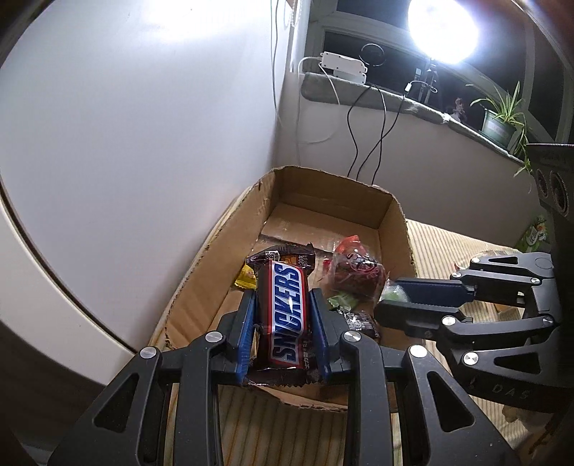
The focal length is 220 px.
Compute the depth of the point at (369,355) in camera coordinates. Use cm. 6.5 cm
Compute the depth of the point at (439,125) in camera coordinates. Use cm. 45.3 cm
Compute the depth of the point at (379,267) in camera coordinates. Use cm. 20.1 cm
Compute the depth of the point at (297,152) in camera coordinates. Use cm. 62.0 cm
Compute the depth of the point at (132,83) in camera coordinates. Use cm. 9.0 cm
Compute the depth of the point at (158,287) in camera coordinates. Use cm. 18.5 cm
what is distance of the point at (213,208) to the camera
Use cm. 28.8 cm
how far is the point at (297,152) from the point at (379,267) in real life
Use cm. 50.7 cm
